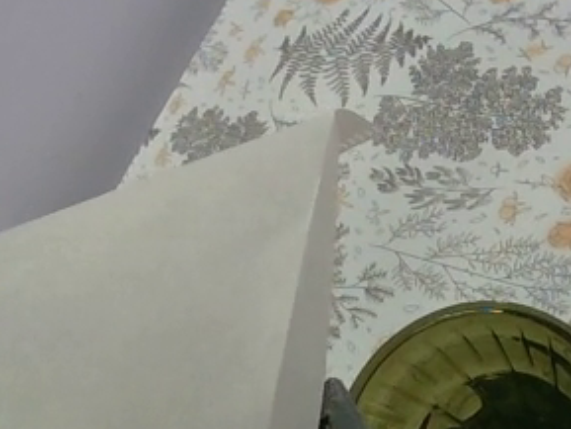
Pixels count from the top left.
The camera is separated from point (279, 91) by 70.7 cm.
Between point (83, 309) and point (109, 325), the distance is 0.4 cm.
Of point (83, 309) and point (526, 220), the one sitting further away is point (526, 220).
